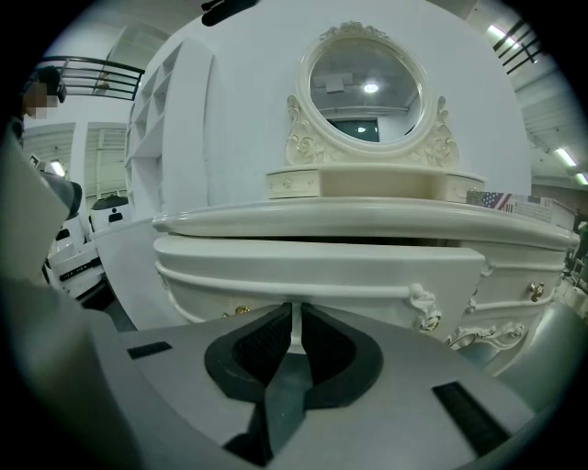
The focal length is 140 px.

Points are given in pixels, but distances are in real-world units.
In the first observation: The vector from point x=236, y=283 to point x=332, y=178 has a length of 395 mm.
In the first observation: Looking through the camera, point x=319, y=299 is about 99 mm away.
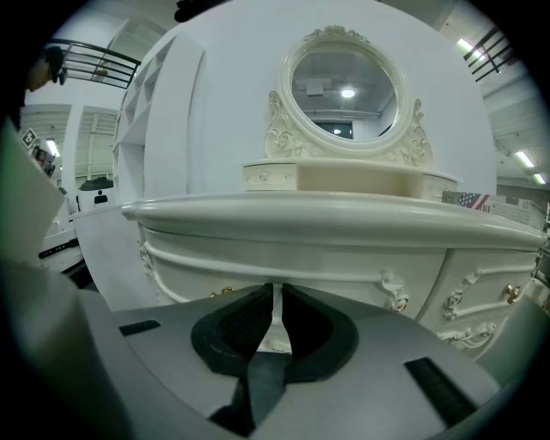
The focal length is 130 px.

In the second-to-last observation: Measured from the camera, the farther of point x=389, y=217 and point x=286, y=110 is point x=286, y=110.
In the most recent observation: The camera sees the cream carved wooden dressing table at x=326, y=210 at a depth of 66 mm.
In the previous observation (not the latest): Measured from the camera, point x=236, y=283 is 107 mm away.
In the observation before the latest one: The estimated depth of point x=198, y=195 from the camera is 657 mm.
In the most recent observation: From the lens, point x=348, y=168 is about 329 mm away.
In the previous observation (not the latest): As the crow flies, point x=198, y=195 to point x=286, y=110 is 614 mm.
